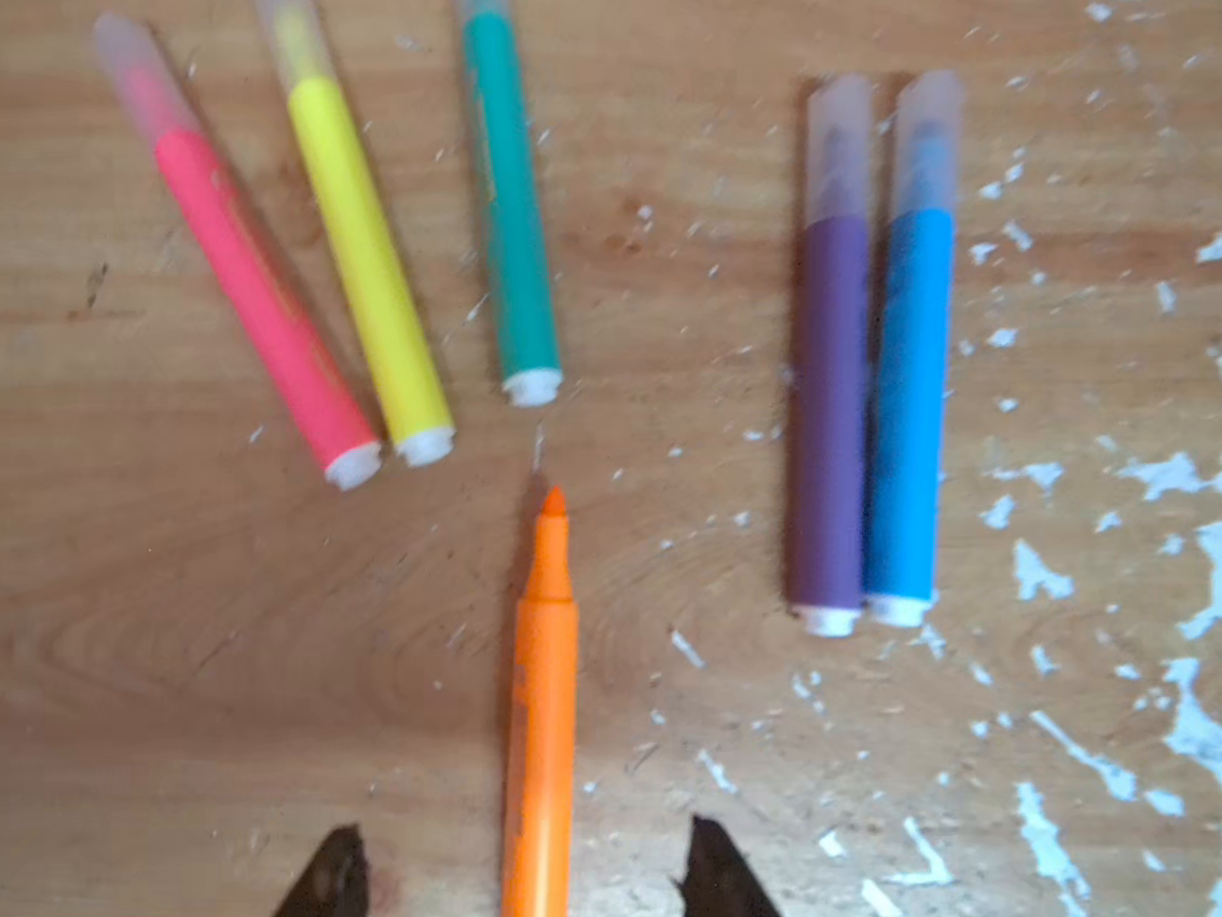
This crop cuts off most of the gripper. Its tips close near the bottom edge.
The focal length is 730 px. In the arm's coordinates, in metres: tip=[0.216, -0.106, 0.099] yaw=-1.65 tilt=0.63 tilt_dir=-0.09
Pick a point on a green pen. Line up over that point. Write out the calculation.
Green pen: at (510, 208)
Where the gripper would land: (501, 733)
Error right in the image ≈ 0.003 m
Error up in the image ≈ 0.123 m
Image right, in the arm's axes = (cos(yaw), sin(yaw)) = (cos(-1.65), sin(-1.65)) = (-0.079, -0.997)
Image up, in the arm's axes = (-sin(yaw), cos(yaw)) = (0.997, -0.079)
Move = error right × image right + error up × image up = 0.003 × (-0.079, -0.997) + 0.123 × (0.997, -0.079) = (0.122, -0.013) m
Goal = tip + move = (0.216, -0.106) + (0.122, -0.013) = (0.338, -0.119) m
Distance to move = √(0.122² + (-0.013)²) = 0.123 m
Lined up before the move (within 0.02 m)? 0.123 ≥ 0.02, so no
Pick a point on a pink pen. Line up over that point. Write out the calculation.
Pink pen: at (259, 276)
Where the gripper would land: (501, 733)
Error right in the image ≈ -0.061 m
Error up in the image ≈ 0.107 m
Image right, in the arm's axes = (cos(yaw), sin(yaw)) = (cos(-1.65), sin(-1.65)) = (-0.079, -0.997)
Image up, in the arm's axes = (-sin(yaw), cos(yaw)) = (0.997, -0.079)
Move = error right × image right + error up × image up = -0.061 × (-0.079, -0.997) + 0.107 × (0.997, -0.079) = (0.111, 0.052) m
Goal = tip + move = (0.216, -0.106) + (0.111, 0.052) = (0.327, -0.054) m
Distance to move = √(0.111² + 0.052²) = 0.123 m
Lined up before the move (within 0.02 m)? 0.123 ≥ 0.02, so no
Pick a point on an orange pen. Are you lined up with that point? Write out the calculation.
Orange pen: at (539, 780)
Where the gripper would land: (501, 733)
Error right in the image ≈ 0.009 m
Error up in the image ≈ -0.009 m
Image right, in the arm's axes = (cos(yaw), sin(yaw)) = (cos(-1.65), sin(-1.65)) = (-0.079, -0.997)
Image up, in the arm's axes = (-sin(yaw), cos(yaw)) = (0.997, -0.079)
Move = error right × image right + error up × image up = 0.009 × (-0.079, -0.997) + (-0.009) × (0.997, -0.079) = (-0.010, -0.008) m
Goal = tip + move = (0.216, -0.106) + (-0.010, -0.008) = (0.206, -0.114) m
Distance to move = √((-0.010)² + (-0.008)²) = 0.013 m
Lined up (within 0.02 m)? 0.013 < 0.02, so yes
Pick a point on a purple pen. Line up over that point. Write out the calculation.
Purple pen: at (831, 389)
Where the gripper would land: (501, 733)
Error right in the image ≈ 0.083 m
Error up in the image ≈ 0.077 m
Image right, in the arm's axes = (cos(yaw), sin(yaw)) = (cos(-1.65), sin(-1.65)) = (-0.079, -0.997)
Image up, in the arm's axes = (-sin(yaw), cos(yaw)) = (0.997, -0.079)
Move = error right × image right + error up × image up = 0.083 × (-0.079, -0.997) + 0.077 × (0.997, -0.079) = (0.070, -0.089) m
Goal = tip + move = (0.216, -0.106) + (0.070, -0.089) = (0.286, -0.195) m
Distance to move = √(0.070² + (-0.089)²) = 0.113 m
Lined up before the move (within 0.02 m)? 0.113 ≥ 0.02, so no
